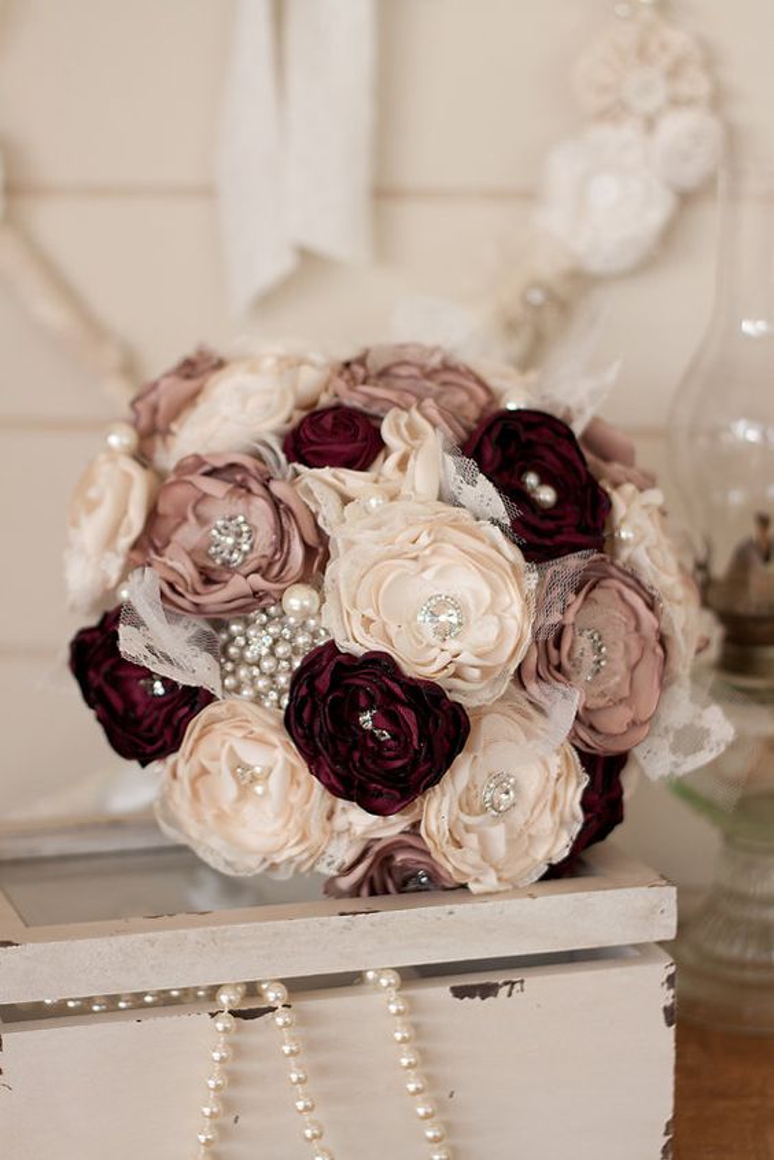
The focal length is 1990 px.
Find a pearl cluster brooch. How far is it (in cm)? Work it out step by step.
Location: (271, 646)
Edges: (232, 695), (314, 590)
Size in the image = sqrt((314 - 232)**2 + (695 - 590)**2) = 133 px
True size ~ 5.0 cm
Depth = focal length * true size / size in the image = 1990 * 5.0 / 133 = 74.8 cm
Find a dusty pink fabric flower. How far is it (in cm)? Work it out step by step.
Location: (603, 658)
Edges: (600, 556), (605, 753)
Size in the image = sqrt((605 - 600)**2 + (753 - 556)**2) = 197 px
True size ~ 7.4 cm
Depth = focal length * true size / size in the image = 1990 * 7.4 / 197 = 74.8 cm
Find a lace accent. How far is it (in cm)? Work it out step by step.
Location: (168, 636)
Edges: (129, 576), (221, 695)
Size in the image = sqrt((221 - 129)**2 + (695 - 576)**2) = 150 px
True size ~ 5.6 cm
Depth = focal length * true size / size in the image = 1990 * 5.6 / 150 = 74.3 cm
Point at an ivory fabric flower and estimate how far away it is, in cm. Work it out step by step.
Location: (430, 595)
Edges: (334, 535), (523, 656)
Size in the image = sqrt((523 - 334)**2 + (656 - 535)**2) = 224 px
True size ~ 7.9 cm
Depth = focal length * true size / size in the image = 1990 * 7.9 / 224 = 70.2 cm
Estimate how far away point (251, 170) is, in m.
0.950
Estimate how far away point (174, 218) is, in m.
0.968
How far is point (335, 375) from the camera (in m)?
0.792
